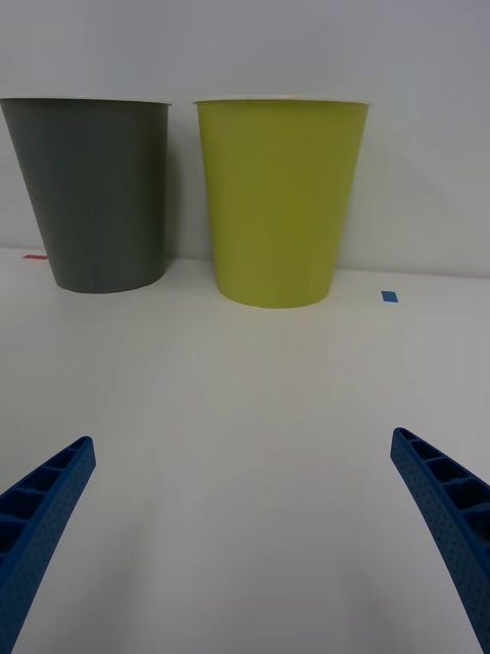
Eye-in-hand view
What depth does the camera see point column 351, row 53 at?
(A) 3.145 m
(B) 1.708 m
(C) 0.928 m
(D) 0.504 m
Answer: D
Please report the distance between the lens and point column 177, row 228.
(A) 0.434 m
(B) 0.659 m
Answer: B
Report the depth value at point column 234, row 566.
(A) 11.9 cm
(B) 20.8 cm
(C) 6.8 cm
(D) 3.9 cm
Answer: B
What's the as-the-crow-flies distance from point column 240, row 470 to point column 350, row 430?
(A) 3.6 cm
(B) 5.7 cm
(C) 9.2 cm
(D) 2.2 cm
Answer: C
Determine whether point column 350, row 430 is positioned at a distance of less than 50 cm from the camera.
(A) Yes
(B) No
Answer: A
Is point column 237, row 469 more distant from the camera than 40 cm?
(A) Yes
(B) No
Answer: B
